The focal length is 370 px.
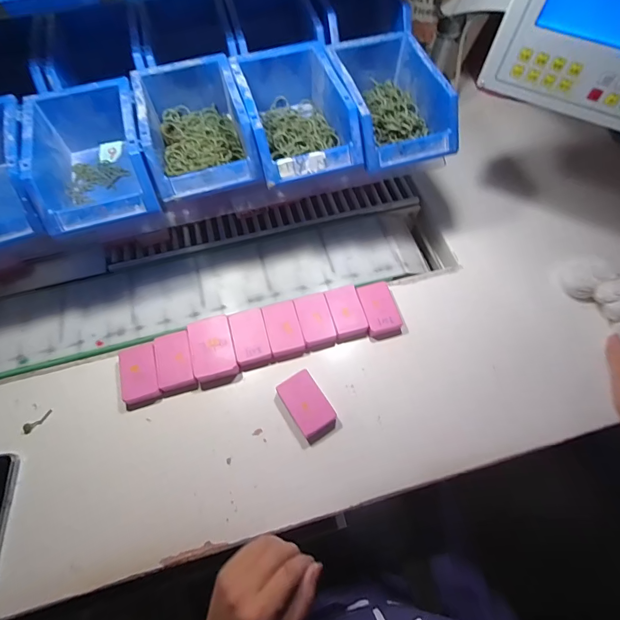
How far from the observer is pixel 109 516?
15.87 inches

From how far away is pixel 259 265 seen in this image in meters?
0.538

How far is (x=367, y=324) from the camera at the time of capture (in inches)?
18.96

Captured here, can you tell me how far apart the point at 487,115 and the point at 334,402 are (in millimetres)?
576

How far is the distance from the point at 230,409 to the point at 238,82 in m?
0.397

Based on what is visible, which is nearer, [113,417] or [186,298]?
[113,417]

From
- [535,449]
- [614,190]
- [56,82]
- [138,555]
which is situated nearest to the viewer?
[138,555]

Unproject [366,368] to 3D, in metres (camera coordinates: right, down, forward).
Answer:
(0.072, 0.075, 0.472)

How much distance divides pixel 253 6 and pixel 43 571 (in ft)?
2.741

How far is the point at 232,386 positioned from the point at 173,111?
0.377m

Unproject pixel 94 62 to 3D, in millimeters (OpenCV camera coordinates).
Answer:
(-346, -398, 591)

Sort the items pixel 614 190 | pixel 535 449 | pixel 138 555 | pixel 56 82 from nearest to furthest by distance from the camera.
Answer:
pixel 138 555 → pixel 535 449 → pixel 56 82 → pixel 614 190

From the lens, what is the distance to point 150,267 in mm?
541

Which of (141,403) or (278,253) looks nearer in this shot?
(141,403)

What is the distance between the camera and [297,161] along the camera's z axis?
0.433 meters

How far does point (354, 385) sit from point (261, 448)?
5.34 inches

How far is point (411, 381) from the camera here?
0.463 m

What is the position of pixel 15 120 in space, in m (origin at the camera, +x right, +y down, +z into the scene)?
(-0.338, -0.217, 0.422)

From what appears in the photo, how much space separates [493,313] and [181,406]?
0.433m

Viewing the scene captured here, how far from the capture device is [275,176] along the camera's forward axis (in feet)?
1.411

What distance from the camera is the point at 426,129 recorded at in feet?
1.585

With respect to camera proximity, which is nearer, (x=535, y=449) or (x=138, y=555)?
(x=138, y=555)

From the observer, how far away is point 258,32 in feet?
2.135
